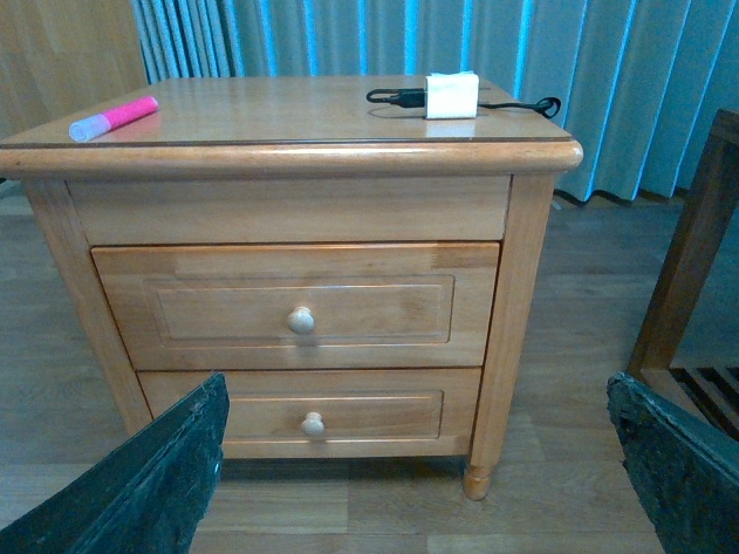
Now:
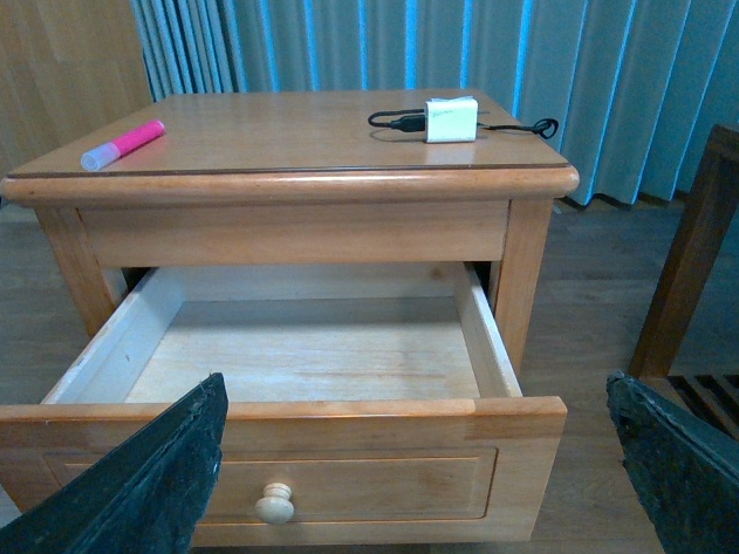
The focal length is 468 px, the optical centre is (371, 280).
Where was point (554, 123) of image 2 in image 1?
[556, 102]
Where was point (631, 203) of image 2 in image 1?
[632, 199]
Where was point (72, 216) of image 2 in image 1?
[60, 189]
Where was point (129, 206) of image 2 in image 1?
[120, 179]
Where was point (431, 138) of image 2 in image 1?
[431, 115]
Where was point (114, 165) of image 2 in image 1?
[104, 137]
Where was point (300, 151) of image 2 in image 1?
[296, 126]
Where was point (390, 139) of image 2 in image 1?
[389, 116]
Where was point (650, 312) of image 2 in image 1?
[652, 303]
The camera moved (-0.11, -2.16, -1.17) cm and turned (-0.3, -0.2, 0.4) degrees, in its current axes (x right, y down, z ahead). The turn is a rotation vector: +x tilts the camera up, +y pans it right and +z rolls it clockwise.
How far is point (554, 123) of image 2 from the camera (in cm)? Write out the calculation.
Match in image 1: (556, 102)
Lens distortion: small
Corrected for the turn = (556, 102) rotated by (0.3, 0.2, -0.4) degrees = (557, 98)
Shift in y = 98 - 123 = -25 px
Pixels from centre = 98 - 280 = -182 px
Depth = (focal length * move down - pixels from centre * move ahead) / shift = (468 * (-2.16) - (-182) * (-1.17)) / (-25) = (-1010.88 - 212.94) / (-25) = -1223.82 / (-25) = 49.0 cm
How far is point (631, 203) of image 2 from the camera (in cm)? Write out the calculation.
Match in image 1: (632, 199)
Lens distortion: small
Corrected for the turn = (632, 199) rotated by (0.3, 0.2, -0.4) degrees = (634, 194)
Shift in y = 194 - 203 = -9 px, too small to triangulate
Depth ~ 146.2 cm
